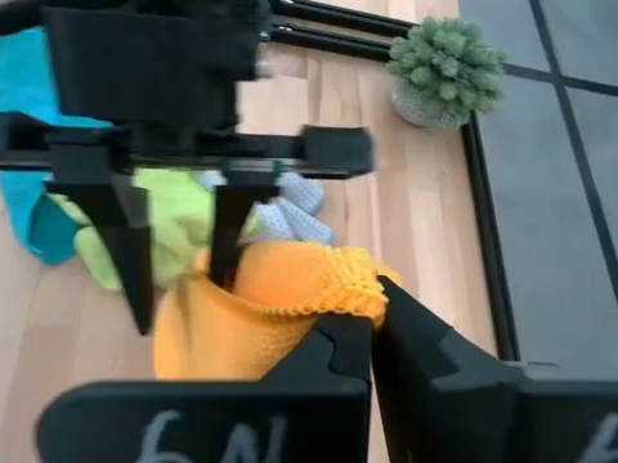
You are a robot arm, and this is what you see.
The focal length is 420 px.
<question>Is the distance from the camera to the surface at (601, 21) greater than the distance to the surface at (385, 305)? Reply YES or NO.</question>
<answer>YES.</answer>
<question>Does the surface at (532, 255) or the surface at (95, 165) sit farther from the camera?</question>
<answer>The surface at (532, 255).</answer>
<question>how much further back is the surface at (617, 305) compared to the surface at (149, 99)</question>
<answer>4.9 ft.</answer>
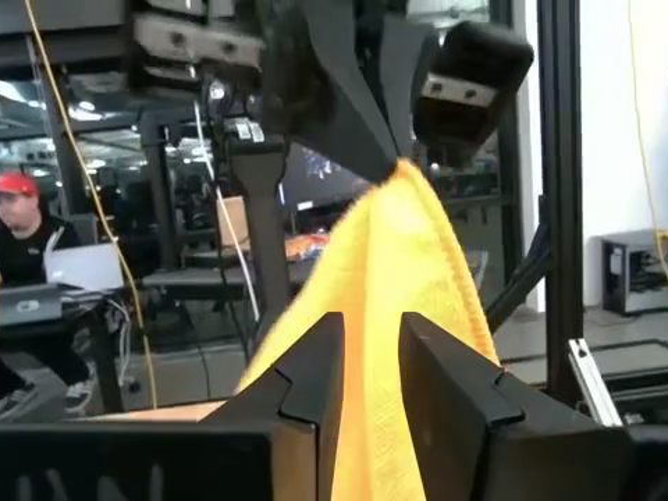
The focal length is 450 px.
<question>Is the distance from the camera to the surface at (50, 223) greater than the distance to the surface at (384, 99)? Reply YES or NO.</question>
<answer>YES.</answer>
<question>Does the surface at (469, 73) or the surface at (118, 203) sit farther from the camera?</question>
<answer>The surface at (118, 203).</answer>
